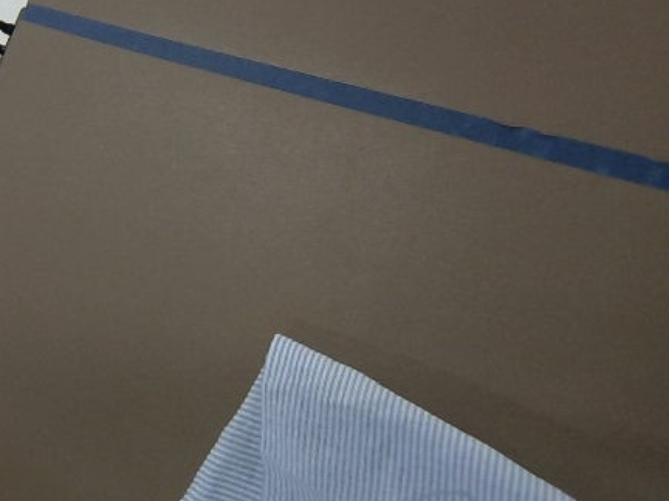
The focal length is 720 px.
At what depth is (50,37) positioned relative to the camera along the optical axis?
366mm

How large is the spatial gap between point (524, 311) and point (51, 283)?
21.6 centimetres

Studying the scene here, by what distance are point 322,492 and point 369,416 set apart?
3.4 centimetres

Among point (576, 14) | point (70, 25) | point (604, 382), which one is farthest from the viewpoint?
point (70, 25)

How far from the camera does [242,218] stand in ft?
1.005

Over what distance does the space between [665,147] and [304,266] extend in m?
0.138

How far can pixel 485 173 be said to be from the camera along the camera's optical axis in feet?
0.896

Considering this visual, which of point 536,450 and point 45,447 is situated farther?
point 45,447

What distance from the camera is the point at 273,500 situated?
10.87 inches

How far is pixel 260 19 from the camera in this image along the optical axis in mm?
321

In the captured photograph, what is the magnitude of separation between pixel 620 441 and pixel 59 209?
26.1 cm

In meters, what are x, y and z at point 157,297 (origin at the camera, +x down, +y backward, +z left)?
(0.021, -0.314, 0.079)

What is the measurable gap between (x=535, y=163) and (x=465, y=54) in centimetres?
5.3

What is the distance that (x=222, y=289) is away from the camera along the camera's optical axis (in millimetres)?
303

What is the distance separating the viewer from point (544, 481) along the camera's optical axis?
9.34 inches

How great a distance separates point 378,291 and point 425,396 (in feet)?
0.139

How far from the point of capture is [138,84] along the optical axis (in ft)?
1.114

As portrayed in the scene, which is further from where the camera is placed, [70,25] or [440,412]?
[70,25]

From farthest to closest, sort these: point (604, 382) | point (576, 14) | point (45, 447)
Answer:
1. point (45, 447)
2. point (576, 14)
3. point (604, 382)

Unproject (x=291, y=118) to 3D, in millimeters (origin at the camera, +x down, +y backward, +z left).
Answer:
(-57, -307, 18)

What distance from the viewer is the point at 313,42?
0.310m

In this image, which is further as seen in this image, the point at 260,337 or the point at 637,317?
the point at 260,337

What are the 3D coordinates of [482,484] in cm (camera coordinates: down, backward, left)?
(7.7, -24.4, -4.8)
